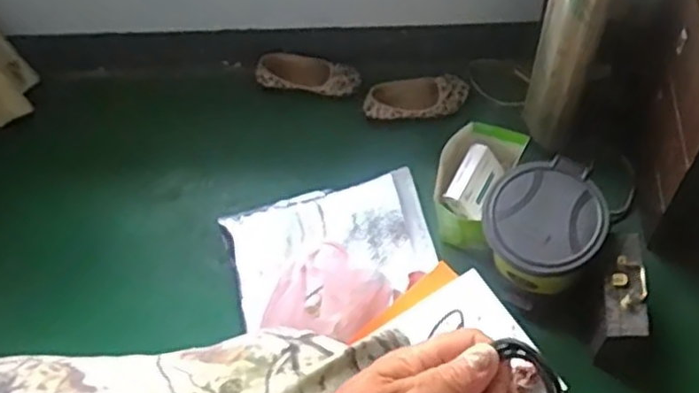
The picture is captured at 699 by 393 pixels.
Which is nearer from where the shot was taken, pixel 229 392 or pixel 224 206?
pixel 229 392

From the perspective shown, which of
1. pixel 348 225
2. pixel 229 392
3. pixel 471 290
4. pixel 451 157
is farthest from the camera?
pixel 348 225

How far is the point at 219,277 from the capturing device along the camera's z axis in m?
1.683

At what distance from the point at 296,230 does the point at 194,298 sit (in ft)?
0.980

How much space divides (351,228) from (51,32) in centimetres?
80.0

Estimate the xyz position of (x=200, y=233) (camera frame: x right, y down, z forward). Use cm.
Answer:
(-33.4, 8.8, 171.2)

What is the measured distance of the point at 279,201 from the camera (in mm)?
1657

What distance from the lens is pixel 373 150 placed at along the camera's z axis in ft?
5.673

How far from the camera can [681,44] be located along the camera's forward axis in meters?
1.146

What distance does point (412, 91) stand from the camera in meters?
1.680

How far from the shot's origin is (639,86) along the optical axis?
1438mm

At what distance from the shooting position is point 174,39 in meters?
1.815

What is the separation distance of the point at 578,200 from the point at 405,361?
98.6 cm

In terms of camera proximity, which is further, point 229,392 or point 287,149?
point 287,149

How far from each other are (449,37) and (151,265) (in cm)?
91.3

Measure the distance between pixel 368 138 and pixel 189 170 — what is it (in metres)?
0.431

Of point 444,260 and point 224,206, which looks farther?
point 224,206

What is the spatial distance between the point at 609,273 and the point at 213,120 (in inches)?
40.02

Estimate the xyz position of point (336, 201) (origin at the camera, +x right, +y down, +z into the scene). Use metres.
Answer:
(-0.023, 0.012, 1.622)

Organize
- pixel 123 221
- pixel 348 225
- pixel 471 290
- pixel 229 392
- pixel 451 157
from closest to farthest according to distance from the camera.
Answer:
1. pixel 229 392
2. pixel 471 290
3. pixel 451 157
4. pixel 348 225
5. pixel 123 221

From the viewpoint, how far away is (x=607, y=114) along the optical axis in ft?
5.129

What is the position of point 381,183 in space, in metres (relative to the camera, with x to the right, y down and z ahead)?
(0.079, -0.028, 1.614)

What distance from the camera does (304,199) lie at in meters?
1.655
